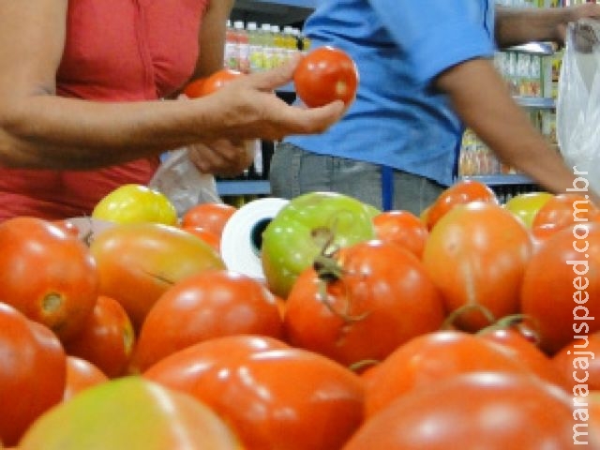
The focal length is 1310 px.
the green tomato at <310, 234> overall length: 0.076 metres
camera range to the red tomato at <435, 365>: 0.574 metres
distance camera to the green tomato at <310, 234>: 0.840 metres
the yellow tomato at <136, 206> depth estimate: 1.072 metres
